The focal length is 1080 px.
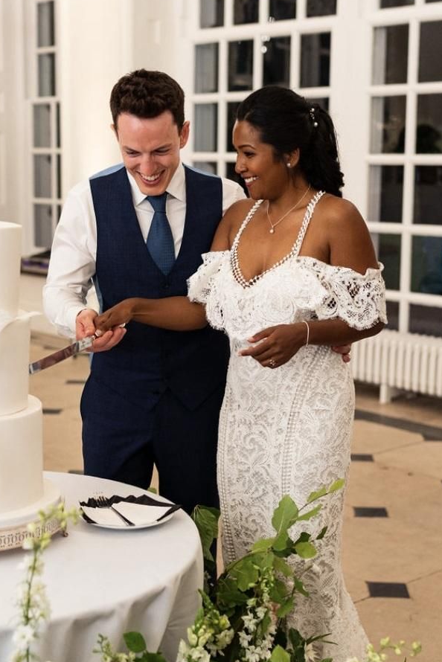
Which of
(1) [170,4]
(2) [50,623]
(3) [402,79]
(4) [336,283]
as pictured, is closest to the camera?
(2) [50,623]

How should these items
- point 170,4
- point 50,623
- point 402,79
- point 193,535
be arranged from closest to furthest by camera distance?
point 50,623 < point 193,535 < point 402,79 < point 170,4

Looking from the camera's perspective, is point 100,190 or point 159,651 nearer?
point 159,651

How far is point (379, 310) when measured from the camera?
251 centimetres

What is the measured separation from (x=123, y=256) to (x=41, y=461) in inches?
31.1

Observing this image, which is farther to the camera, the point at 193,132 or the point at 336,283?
the point at 193,132

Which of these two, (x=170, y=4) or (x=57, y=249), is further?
(x=170, y=4)

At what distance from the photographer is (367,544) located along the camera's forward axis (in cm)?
429

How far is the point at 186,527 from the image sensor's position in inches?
82.7

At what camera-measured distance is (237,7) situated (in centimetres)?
768

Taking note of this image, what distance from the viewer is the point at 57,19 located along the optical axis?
9465 millimetres

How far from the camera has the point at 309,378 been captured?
255 centimetres

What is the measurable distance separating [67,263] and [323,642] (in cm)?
112

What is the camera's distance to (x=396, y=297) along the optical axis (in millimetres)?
6840

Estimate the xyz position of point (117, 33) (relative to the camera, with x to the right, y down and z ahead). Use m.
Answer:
(-0.77, -2.24, 8.08)

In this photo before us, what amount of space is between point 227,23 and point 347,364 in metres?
5.58

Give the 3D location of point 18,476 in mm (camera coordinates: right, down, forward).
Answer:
(-366, 263, 1934)

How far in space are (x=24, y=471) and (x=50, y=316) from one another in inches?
28.6

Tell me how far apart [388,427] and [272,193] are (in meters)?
3.84

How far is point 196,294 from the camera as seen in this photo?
262 centimetres

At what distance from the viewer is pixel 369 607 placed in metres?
3.68

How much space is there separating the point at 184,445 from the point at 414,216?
435 cm

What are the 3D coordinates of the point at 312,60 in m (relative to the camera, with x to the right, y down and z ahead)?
(0.61, -1.80, 7.21)
